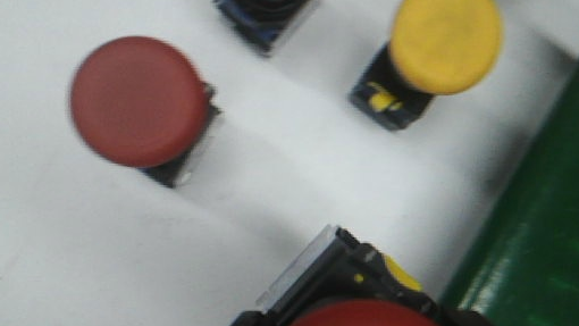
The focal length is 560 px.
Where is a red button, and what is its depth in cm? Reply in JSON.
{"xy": [139, 92], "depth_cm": 16.4}
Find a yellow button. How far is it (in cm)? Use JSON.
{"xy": [446, 28], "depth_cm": 18.3}
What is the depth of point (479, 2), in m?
0.185
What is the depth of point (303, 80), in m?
0.247
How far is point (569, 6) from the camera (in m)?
0.266
